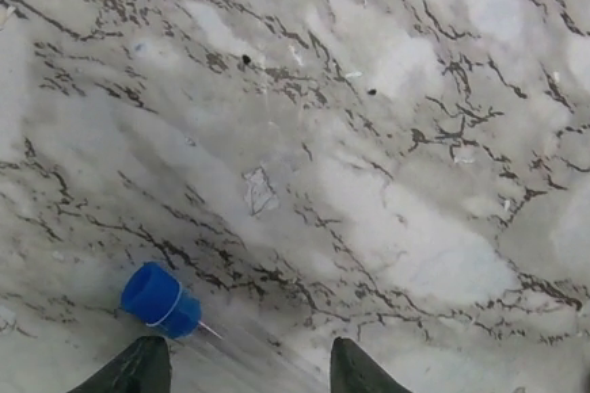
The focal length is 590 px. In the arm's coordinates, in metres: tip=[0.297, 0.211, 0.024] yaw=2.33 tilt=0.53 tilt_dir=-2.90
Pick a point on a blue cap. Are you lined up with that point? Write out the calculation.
Blue cap: at (156, 298)
Going straight down, the gripper lands at: (239, 329)
Offset right in the image ≈ -0.022 m
Offset up in the image ≈ 0.016 m
Image right, in the arm's axes = (cos(yaw), sin(yaw)) = (cos(2.33), sin(2.33)) = (-0.688, 0.725)
Image up, in the arm's axes = (-sin(yaw), cos(yaw)) = (-0.725, -0.688)
Move = offset right × image right + offset up × image up = -0.022 × (-0.688, 0.725) + 0.016 × (-0.725, -0.688) = (0.004, -0.027) m
Goal = tip + move = (0.297, 0.211) + (0.004, -0.027) = (0.301, 0.184) m
Distance to move = √(0.004² + (-0.027)²) = 0.027 m
Lined up (within 0.02 m)? 0.027 ≥ 0.02, so no
